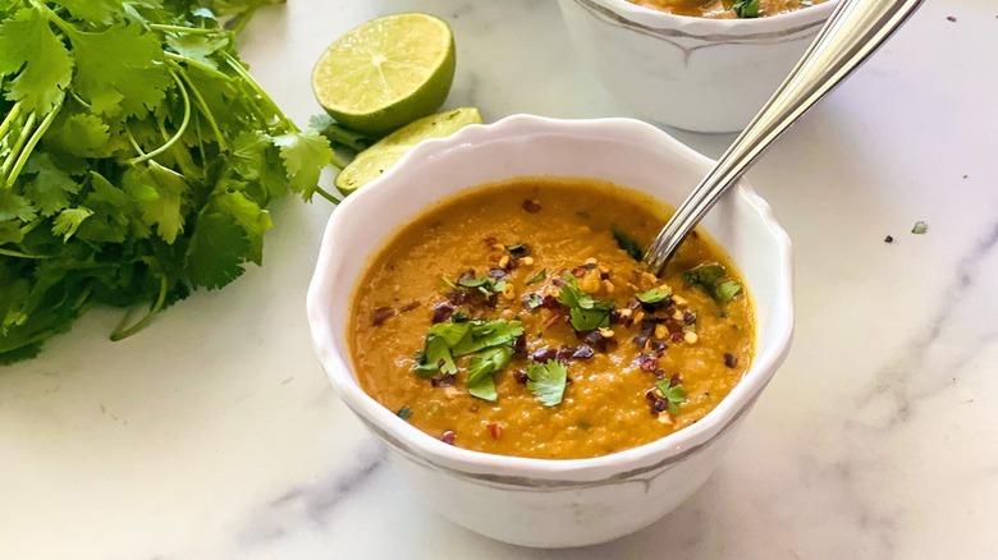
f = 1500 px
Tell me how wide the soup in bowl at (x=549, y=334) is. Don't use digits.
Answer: one hundred thirty-seven millimetres
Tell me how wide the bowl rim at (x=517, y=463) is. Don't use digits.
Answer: one hundred twenty-six millimetres
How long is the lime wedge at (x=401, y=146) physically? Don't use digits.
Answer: fifty-seven millimetres
